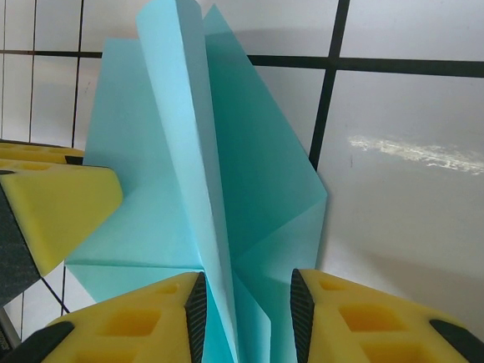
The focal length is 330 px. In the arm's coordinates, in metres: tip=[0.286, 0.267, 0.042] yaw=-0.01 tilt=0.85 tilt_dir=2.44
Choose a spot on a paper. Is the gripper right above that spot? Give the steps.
Paper: pixel (243, 223)
Spot straight below the gripper: (304, 266)
Gap right in the image ≈ -0.025 m
Gap up in the image ≈ 0.014 m
Image right, in the arm's axes = (cos(yaw), sin(yaw)) = (cos(-0.01), sin(-0.01)) = (1.000, -0.010)
Image up, in the arm's axes = (-sin(yaw), cos(yaw)) = (0.010, 1.000)
Move = gap right × image right + gap up × image up = -0.025 × (1.000, -0.010) + 0.014 × (0.010, 1.000) = (-0.025, 0.014) m
Target = tip + move = (0.286, 0.267) + (-0.025, 0.014) = (0.261, 0.281) m
Length of the move = √((-0.025)² + 0.014²) = 0.029 m
Lined up (within 0.02 m)? 0.029 ≥ 0.02, so no
